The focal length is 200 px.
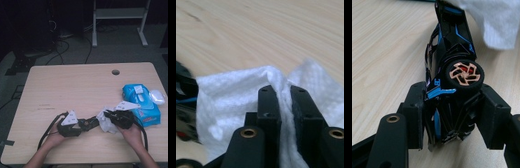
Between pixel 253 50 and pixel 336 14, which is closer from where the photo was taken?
pixel 253 50

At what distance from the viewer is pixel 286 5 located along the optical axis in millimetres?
339

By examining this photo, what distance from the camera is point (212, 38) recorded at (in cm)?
28.7

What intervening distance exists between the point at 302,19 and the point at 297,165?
0.879 ft

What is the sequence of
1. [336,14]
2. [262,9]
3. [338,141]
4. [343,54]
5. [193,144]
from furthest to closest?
1. [262,9]
2. [336,14]
3. [343,54]
4. [193,144]
5. [338,141]

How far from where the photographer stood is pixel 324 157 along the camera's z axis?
63mm

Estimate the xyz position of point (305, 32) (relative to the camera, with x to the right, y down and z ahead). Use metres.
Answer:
(0.064, -0.073, 0.282)

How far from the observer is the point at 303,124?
0.074 m

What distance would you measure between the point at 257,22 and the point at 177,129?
0.671 feet

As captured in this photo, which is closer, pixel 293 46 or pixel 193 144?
pixel 193 144

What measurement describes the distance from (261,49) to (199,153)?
5.89 inches

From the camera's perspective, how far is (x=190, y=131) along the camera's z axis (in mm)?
166

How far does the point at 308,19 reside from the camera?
303 millimetres

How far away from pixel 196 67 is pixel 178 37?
81 millimetres

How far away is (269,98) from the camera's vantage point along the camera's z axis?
0.089 metres

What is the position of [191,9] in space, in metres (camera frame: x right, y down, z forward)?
(-0.120, -0.132, 0.353)

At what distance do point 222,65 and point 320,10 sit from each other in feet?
0.613

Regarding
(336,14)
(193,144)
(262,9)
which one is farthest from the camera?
(262,9)

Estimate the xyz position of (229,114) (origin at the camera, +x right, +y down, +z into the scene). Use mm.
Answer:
(-16, 16, 105)

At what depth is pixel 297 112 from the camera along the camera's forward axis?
8.2cm

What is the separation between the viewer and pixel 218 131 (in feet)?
0.328

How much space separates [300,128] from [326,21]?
0.857 ft

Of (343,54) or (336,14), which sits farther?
(336,14)
